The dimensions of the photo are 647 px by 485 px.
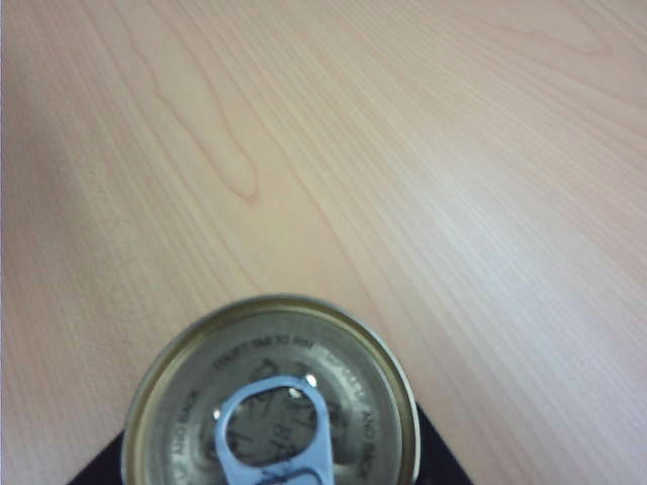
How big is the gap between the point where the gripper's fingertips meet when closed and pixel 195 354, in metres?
0.023

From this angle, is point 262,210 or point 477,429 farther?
point 262,210

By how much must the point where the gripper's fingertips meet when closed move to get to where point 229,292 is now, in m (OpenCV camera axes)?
(-0.032, -0.016, 0.093)

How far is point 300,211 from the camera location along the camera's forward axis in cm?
20.8

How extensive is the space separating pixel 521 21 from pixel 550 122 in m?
0.079

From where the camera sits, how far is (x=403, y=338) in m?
0.179

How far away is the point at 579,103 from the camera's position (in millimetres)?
238

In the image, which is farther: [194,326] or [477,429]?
[477,429]

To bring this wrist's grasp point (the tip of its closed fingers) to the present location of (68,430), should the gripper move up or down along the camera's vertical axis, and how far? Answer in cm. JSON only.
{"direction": "down", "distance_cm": 3.0}

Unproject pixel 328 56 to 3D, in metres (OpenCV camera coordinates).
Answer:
(-0.001, -0.103, 0.257)

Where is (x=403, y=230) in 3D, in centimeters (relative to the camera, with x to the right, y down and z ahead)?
(3.3, -0.4, 20.2)

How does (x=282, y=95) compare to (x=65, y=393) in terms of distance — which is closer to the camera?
(x=65, y=393)

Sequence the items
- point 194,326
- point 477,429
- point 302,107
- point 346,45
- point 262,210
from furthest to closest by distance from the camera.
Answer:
1. point 346,45
2. point 302,107
3. point 262,210
4. point 477,429
5. point 194,326

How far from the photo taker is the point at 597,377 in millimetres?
171

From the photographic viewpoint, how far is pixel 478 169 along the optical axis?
21.8 cm

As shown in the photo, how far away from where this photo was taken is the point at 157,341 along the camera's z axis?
0.179 m

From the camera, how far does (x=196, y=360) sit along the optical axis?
0.096m

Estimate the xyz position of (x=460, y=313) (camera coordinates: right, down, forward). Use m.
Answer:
(0.052, 0.029, 0.183)

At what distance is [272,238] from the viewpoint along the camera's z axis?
20.1cm

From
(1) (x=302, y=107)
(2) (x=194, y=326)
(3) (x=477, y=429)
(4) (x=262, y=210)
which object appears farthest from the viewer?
(1) (x=302, y=107)

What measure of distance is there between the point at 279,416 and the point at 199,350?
0.87 inches

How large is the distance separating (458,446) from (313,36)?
0.729 feet

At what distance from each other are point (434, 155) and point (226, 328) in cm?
15.6

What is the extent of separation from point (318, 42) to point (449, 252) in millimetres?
146

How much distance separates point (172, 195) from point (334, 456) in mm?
158

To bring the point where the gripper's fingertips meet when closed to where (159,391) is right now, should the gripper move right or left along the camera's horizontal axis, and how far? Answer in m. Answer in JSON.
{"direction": "left", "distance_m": 0.025}

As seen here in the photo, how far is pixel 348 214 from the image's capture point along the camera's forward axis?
0.207 metres
